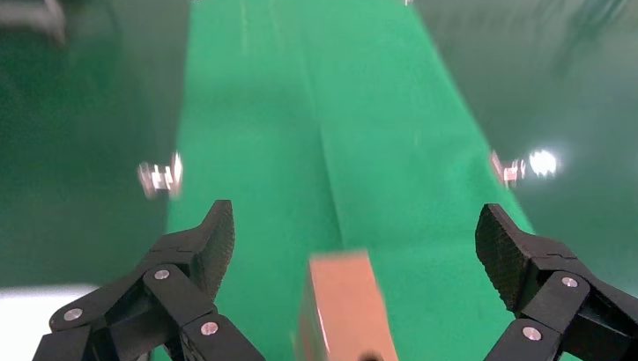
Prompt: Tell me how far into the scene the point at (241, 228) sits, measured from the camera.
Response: 61.2cm

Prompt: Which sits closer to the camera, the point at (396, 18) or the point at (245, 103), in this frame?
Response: The point at (245, 103)

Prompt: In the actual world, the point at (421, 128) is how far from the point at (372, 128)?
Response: 10.1cm

